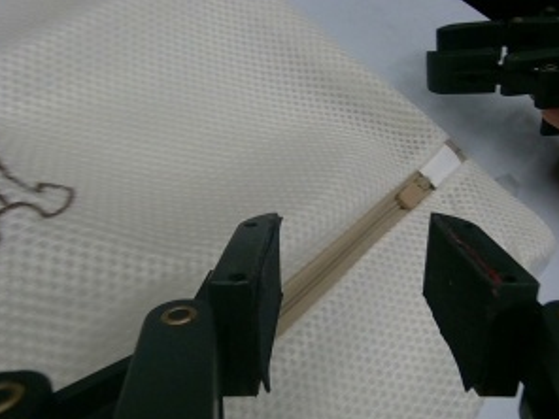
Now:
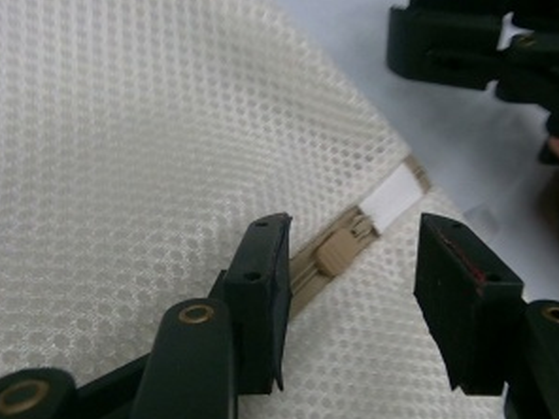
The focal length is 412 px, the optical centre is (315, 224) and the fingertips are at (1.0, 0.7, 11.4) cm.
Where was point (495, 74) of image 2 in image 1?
[497, 79]
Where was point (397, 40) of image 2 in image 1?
[433, 71]
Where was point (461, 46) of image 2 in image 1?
[474, 66]
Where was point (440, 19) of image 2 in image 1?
[459, 54]
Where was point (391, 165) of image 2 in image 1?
[438, 145]
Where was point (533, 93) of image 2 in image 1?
[523, 86]
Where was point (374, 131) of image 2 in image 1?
[424, 125]
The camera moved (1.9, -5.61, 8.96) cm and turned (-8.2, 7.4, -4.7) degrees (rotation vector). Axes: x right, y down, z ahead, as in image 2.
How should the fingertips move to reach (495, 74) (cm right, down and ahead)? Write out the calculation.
Same point in image 1: (497, 79)
Lens distortion: small
Corrected for the turn = (497, 79) rotated by (8.2, -7.4, 4.7) degrees = (459, 32)
Parallax in y = 32 - 74 = -42 px
Pixels from centre = 32 - 224 = -192 px
Depth = (focal length · move down - pixels from centre · move ahead) / parallax = (412 · (-5.61) - (-192) · 8.96) / (-42) = (-2311.32 - (-1720.32)) / (-42) = -591 / (-42) = 14.1 cm
Right of the camera = (x - centre x) · depth / focal length = (495 - 315) · 14.1 / 412 = 6.2 cm
Down from the camera = (y - centre y) · depth / focal length = (74 - 224) · 14.1 / 412 = -5.1 cm
Offset = (right, down, depth) - fingertips = (6.2, -5.1, 14.1) - (1.0, 0.7, 11.4) = (5.2, -5.8, 2.7) cm
Between the fingers? no
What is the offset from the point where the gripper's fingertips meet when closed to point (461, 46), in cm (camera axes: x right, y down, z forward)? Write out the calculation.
Same point in image 1: (474, 66)
Lens distortion: small
Corrected for the turn = (474, 66) rotated by (8.2, -7.4, 4.7) degrees = (438, 15)
Parallax in y = 15 - 46 = -31 px
Pixels from centre = 15 - 224 = -209 px
Depth = (focal length · move down - pixels from centre · move ahead) / parallax = (412 · (-5.61) - (-209) · 8.96) / (-31) = (-2311.32 - (-1872.64)) / (-31) = -438.68 / (-31) = 14.2 cm
Right of the camera = (x - centre x) · depth / focal length = (461 - 315) · 14.2 / 412 = 5.0 cm
Down from the camera = (y - centre y) · depth / focal length = (46 - 224) · 14.2 / 412 = -6.1 cm
Offset = (right, down, depth) - fingertips = (5.0, -6.1, 14.2) - (1.0, 0.7, 11.4) = (4.0, -6.8, 2.8) cm
Between the fingers? no
